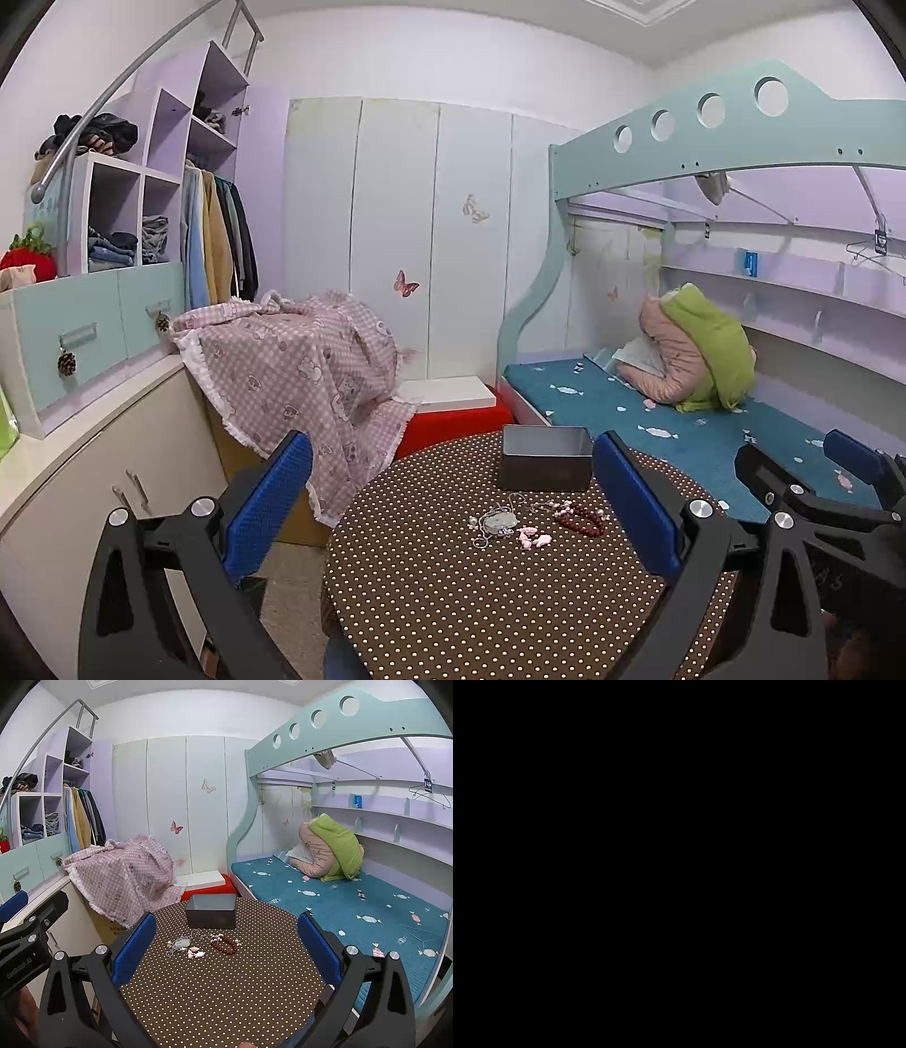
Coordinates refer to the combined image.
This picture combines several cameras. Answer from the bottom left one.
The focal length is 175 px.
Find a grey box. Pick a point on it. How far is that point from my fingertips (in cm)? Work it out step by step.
Where the fingertips would meet: at (227, 913), depth ≈ 12.9 cm
Grey box: at (210, 911), depth ≈ 46.7 cm
Forward = object depth − fingertip depth = 46.7 − 12.9 = 33.8 cm
Right of the fingertips ≈ -4.3 cm
Down from the fingertips ≈ 9.1 cm
Distance = √(forward² + right² + down²) = √(33.8² + (-4.3)² + 9.1²) = 35.3 cm
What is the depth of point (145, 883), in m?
1.116
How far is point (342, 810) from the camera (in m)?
1.506
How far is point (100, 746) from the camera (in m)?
1.080
